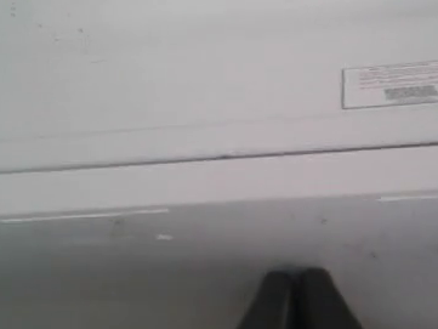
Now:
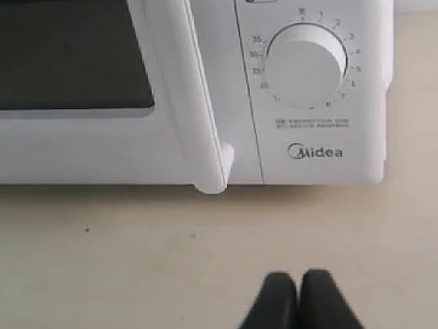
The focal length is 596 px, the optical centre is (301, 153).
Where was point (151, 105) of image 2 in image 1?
out of view
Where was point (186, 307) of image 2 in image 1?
out of view
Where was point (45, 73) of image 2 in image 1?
out of view
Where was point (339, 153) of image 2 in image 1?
out of view
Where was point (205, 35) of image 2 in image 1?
out of view
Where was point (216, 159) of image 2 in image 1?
out of view
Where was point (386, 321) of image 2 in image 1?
out of view
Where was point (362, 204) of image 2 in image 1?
out of view
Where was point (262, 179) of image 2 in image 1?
out of view
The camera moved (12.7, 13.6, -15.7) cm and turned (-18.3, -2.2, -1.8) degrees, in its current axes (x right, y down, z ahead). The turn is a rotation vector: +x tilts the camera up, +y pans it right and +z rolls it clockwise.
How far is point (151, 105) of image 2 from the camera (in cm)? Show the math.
Same point in image 1: out of view, so can't triangulate
Depth ≈ 36.9 cm
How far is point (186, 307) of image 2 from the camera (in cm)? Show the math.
Same point in image 1: out of view, so can't triangulate
Depth ≈ 35.1 cm
